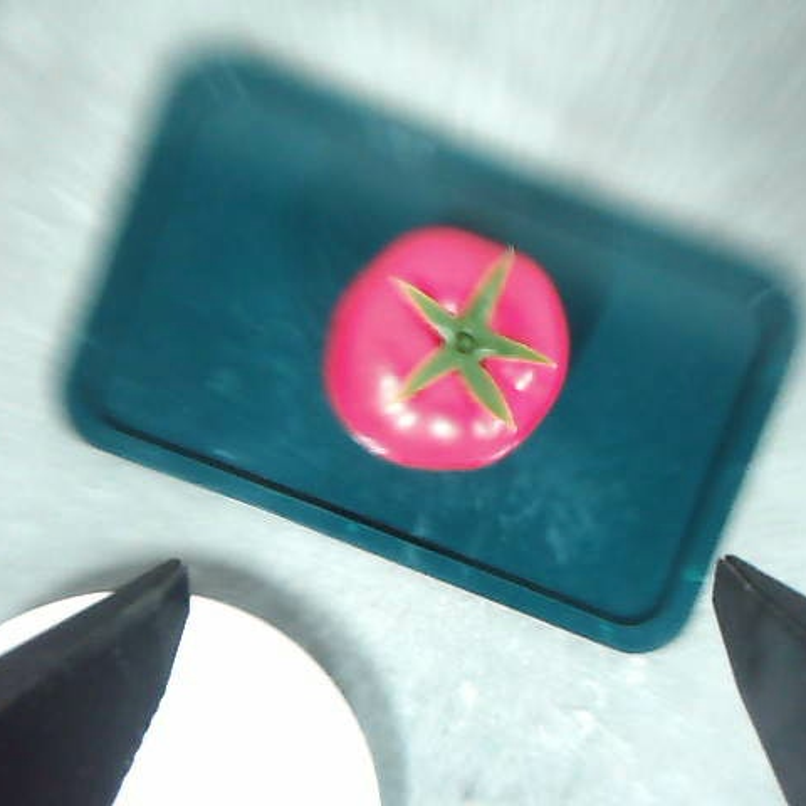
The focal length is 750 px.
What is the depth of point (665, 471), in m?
0.30
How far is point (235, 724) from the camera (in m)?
0.30
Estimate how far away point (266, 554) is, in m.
0.30
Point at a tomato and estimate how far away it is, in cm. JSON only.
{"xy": [447, 340], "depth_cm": 23.3}
